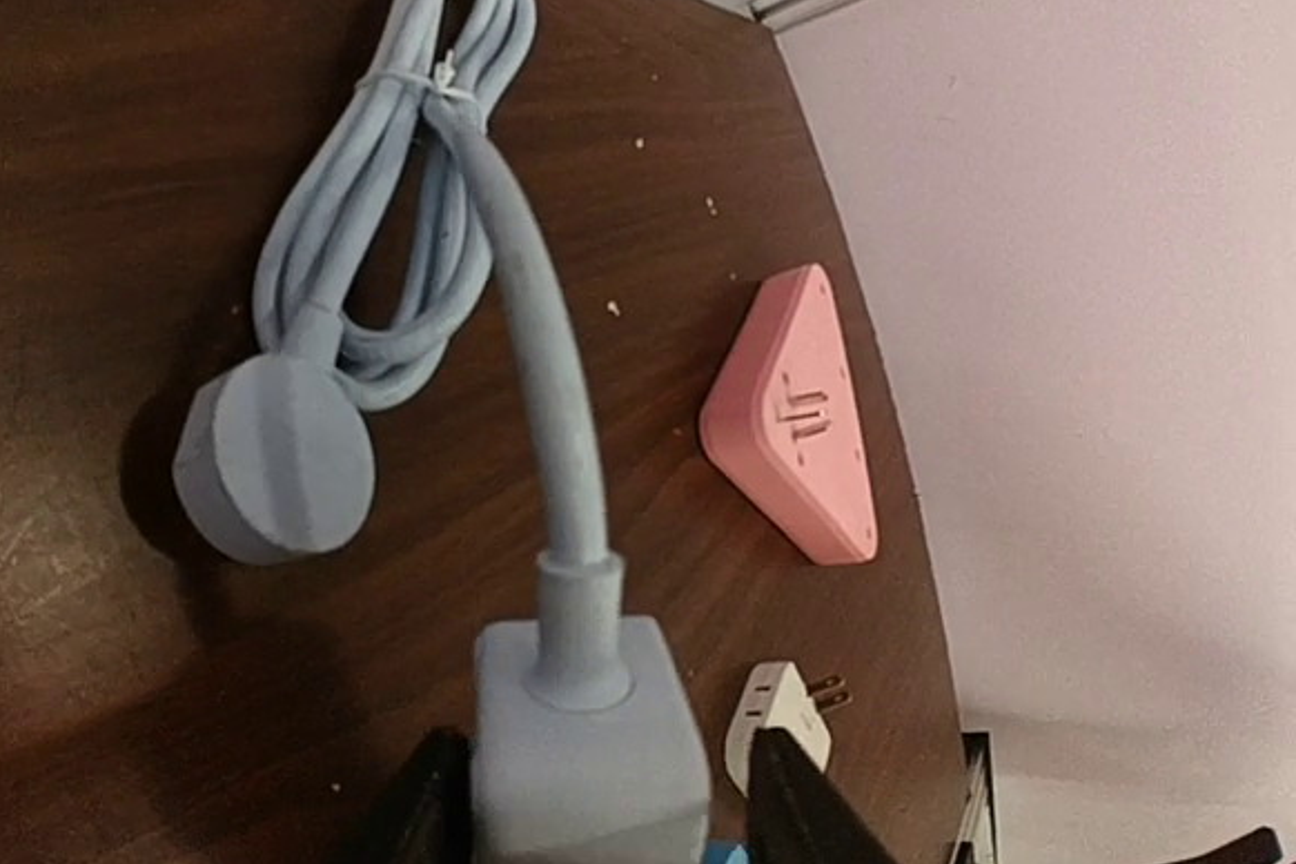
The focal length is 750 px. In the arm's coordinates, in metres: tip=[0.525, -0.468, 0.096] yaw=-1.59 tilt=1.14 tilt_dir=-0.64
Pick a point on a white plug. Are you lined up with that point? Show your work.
White plug: at (778, 702)
Where the gripper would land if lowered vertically: (300, 714)
Error right in the picture ≈ 0.200 m
Error up in the picture ≈ 0.002 m
Picture right, in the arm's axes = (cos(yaw), sin(yaw)) = (cos(-1.59), sin(-1.59)) = (-0.019, -1.000)
Picture up, in the arm's axes = (-sin(yaw), cos(yaw)) = (1.000, -0.019)
Move = error right · picture right + error up · picture up = 0.200 · (-0.019, -1.000) + 0.002 · (1.000, -0.019) = (-0.002, -0.200) m
New position = tip + move = (0.525, -0.468) + (-0.002, -0.200) = (0.523, -0.668) m
Distance to move = √((-0.002)² + (-0.200)²) = 0.200 m
Lined up (within 0.02 m)? 0.200 ≥ 0.02, so no
